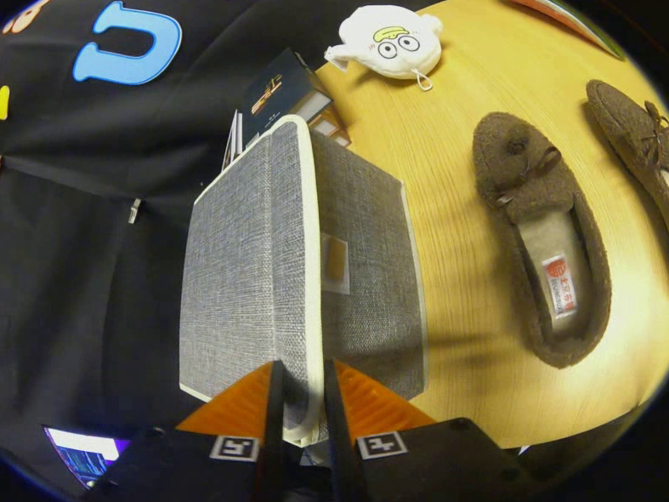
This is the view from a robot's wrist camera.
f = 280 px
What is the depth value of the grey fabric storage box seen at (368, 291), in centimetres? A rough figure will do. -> About 20 centimetres
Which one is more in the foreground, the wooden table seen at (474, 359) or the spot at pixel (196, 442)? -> The spot at pixel (196, 442)
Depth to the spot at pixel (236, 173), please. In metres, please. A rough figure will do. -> About 0.24 metres
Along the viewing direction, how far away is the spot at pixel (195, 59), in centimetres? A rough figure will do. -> About 49 centimetres
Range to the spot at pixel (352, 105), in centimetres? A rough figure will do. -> About 43 centimetres
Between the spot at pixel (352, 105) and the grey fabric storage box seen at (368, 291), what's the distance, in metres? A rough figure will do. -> About 0.40 metres
